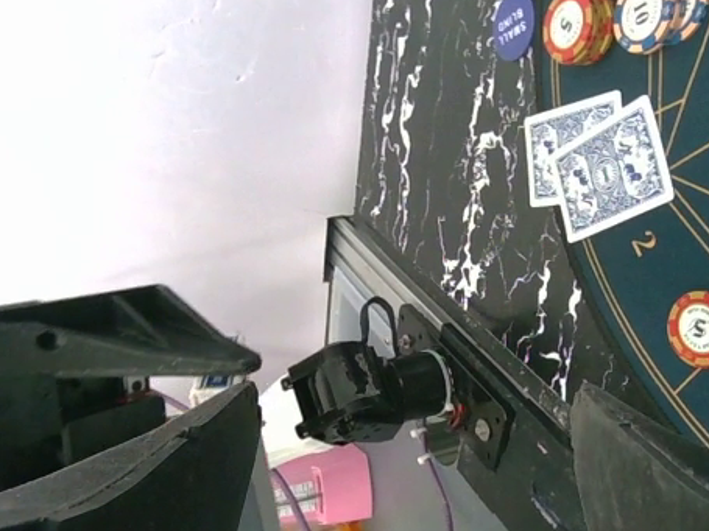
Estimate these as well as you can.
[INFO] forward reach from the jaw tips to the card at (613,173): 0.23 m
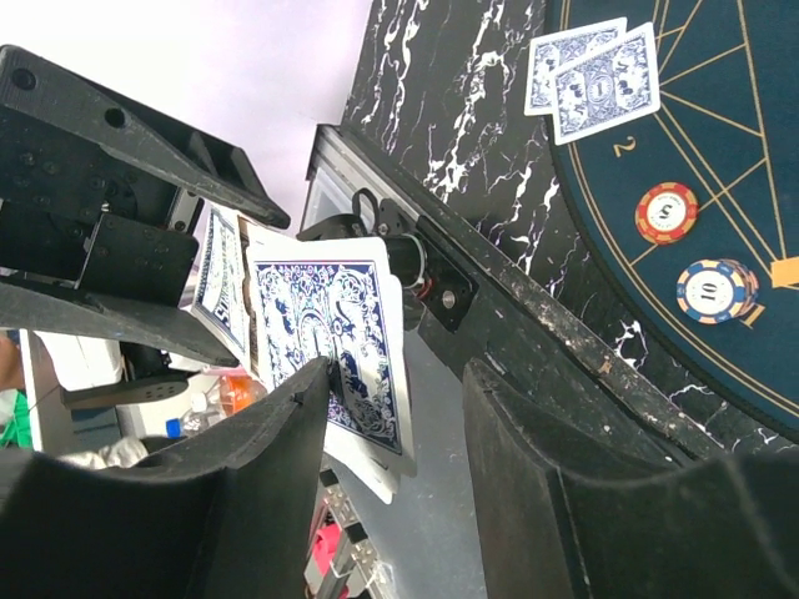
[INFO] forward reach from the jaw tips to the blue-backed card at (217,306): 0.06 m
